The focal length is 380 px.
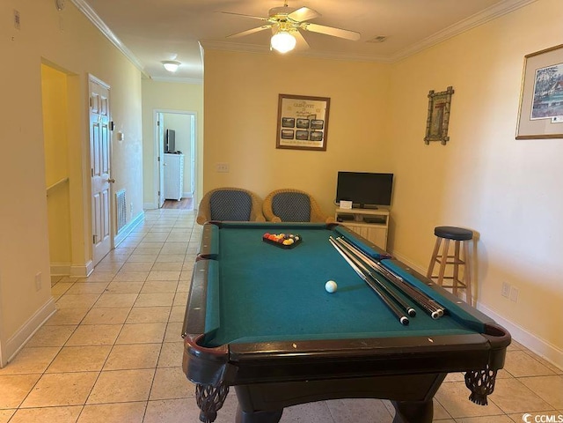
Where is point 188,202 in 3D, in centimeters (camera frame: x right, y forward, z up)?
(-225, 911, 22)

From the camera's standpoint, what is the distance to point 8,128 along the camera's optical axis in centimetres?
228

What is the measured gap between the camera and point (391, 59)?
4.83 metres

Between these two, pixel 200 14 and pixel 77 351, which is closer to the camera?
pixel 77 351

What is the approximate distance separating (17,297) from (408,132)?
4110 mm

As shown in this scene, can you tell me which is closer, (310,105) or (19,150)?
(19,150)

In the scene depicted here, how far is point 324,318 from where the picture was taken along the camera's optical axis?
150 cm

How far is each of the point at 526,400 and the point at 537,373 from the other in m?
0.38

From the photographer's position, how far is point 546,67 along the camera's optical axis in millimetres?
2625

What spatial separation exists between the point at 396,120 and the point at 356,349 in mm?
4107

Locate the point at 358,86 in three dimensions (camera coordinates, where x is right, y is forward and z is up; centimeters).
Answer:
(100, 489, 162)

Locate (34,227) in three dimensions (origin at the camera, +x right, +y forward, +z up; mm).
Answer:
(-1753, 2672, -116)

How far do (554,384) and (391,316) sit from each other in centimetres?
161

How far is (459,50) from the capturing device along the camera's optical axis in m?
3.60

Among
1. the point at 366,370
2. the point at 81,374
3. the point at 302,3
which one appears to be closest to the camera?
the point at 366,370

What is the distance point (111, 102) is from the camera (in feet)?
15.3

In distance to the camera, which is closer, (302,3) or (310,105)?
(302,3)

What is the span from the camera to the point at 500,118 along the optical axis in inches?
120

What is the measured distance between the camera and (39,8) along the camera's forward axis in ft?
8.90

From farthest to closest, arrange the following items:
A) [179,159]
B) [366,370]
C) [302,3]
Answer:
[179,159] → [302,3] → [366,370]

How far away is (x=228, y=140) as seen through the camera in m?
4.75

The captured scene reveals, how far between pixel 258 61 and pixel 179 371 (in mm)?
3695

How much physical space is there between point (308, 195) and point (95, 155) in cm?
252
